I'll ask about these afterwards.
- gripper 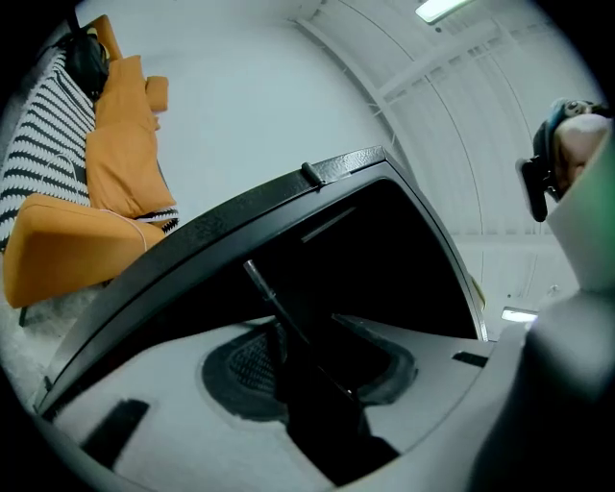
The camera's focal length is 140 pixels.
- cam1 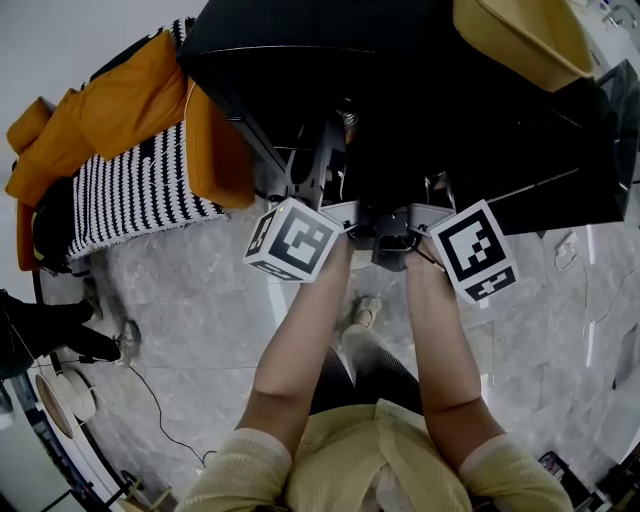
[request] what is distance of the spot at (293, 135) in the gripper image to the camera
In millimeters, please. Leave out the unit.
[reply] 825
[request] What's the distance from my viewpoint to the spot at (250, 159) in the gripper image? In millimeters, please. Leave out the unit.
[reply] 717
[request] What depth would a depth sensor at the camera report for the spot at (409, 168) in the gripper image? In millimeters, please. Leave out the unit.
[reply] 1366
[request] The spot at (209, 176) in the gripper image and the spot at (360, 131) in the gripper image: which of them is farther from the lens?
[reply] spot at (360, 131) in the gripper image
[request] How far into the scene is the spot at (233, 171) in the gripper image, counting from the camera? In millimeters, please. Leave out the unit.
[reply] 682
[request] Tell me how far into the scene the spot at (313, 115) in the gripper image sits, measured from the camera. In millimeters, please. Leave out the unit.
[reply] 895
